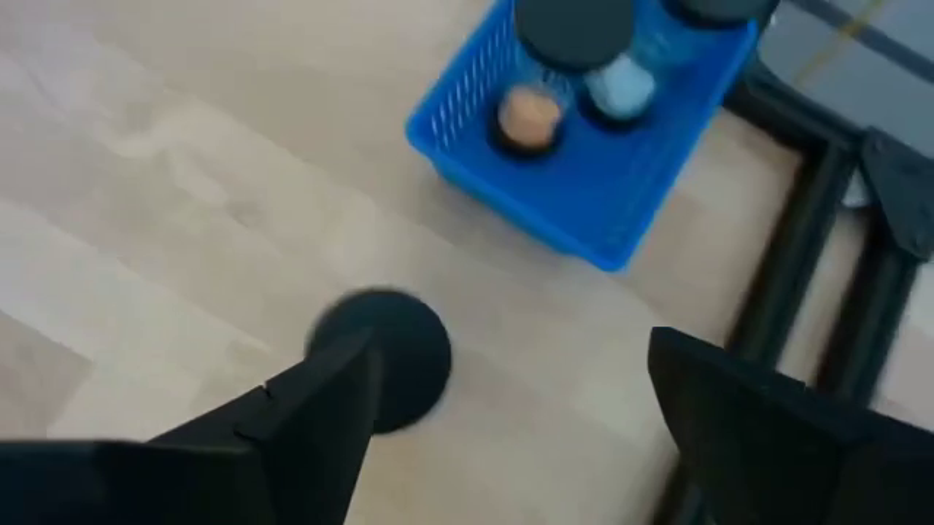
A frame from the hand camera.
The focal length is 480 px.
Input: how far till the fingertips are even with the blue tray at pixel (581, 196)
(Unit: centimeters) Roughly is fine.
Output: Approx. 17 cm.
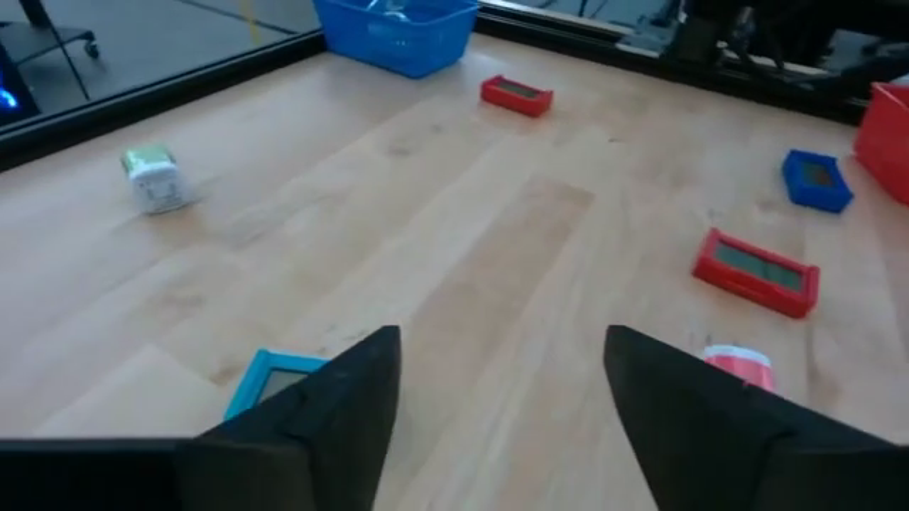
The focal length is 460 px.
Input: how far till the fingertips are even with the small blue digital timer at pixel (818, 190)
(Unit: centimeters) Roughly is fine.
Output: Approx. 24 cm.
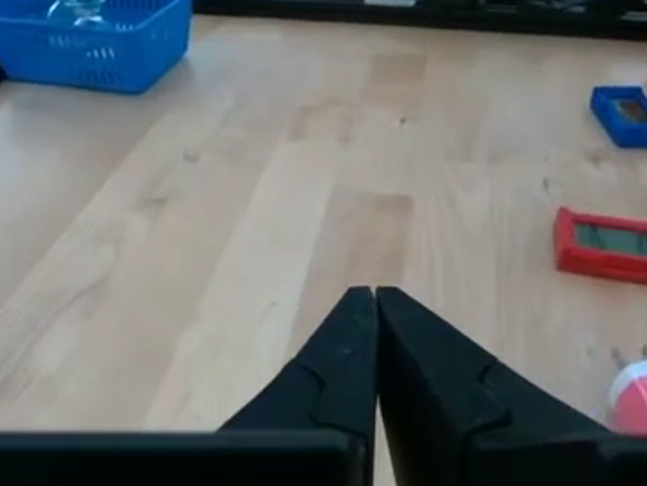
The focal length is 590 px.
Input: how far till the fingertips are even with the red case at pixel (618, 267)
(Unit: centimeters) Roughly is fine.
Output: Approx. 16 cm.
